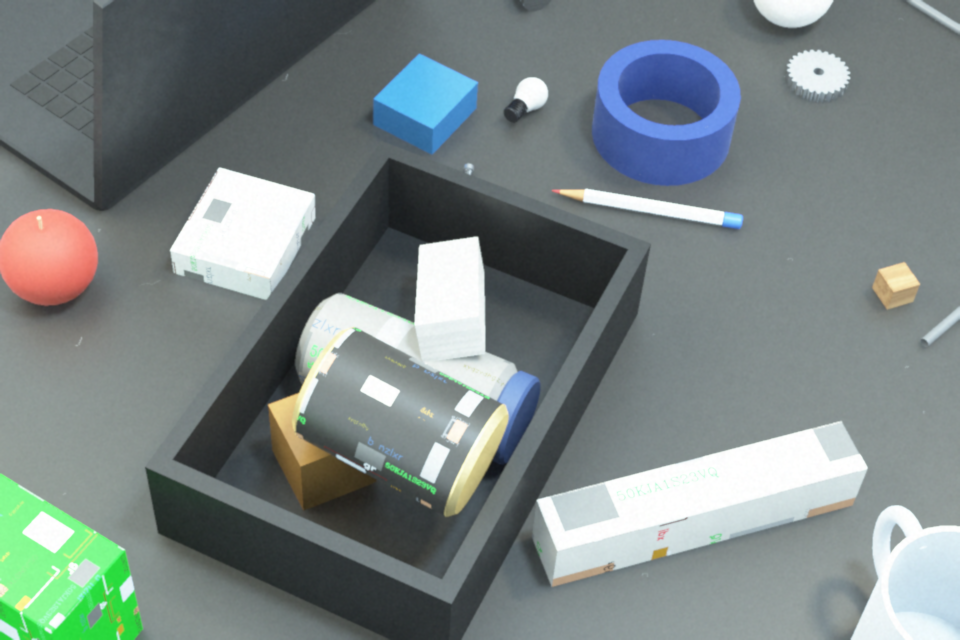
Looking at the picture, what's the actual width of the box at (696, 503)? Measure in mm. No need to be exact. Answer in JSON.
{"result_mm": 55}
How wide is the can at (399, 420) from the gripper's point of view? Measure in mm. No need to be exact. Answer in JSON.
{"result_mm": 73}
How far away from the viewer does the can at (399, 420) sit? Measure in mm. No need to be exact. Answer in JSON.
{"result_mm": 975}
